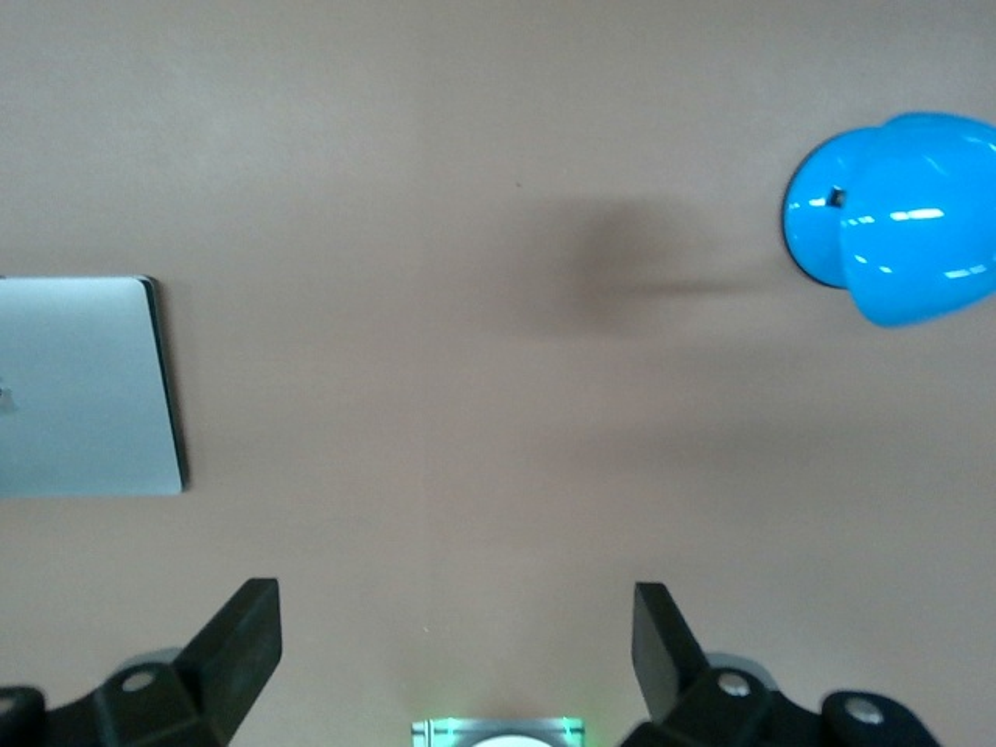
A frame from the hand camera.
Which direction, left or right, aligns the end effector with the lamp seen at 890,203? right
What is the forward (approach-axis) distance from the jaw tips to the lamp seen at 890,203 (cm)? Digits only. 16.3
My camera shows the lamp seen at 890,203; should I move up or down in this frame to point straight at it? up
